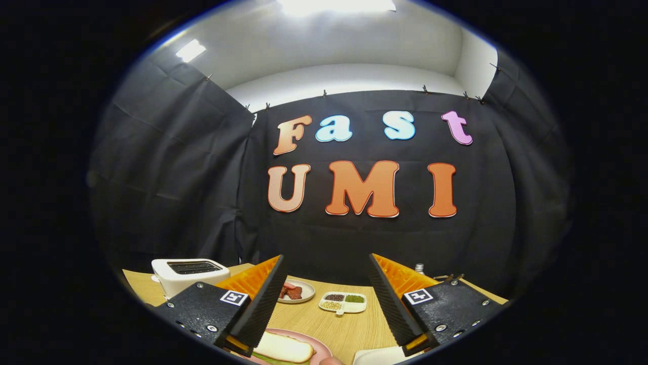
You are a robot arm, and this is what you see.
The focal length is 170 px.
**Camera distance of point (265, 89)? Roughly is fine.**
About 1.62 metres.

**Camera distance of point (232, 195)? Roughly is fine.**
About 1.12 metres.

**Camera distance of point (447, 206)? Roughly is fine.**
About 0.69 metres.

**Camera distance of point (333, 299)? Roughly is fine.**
About 0.46 metres.

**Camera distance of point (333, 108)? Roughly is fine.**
About 1.15 metres.

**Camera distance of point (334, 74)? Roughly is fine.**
About 1.35 metres.

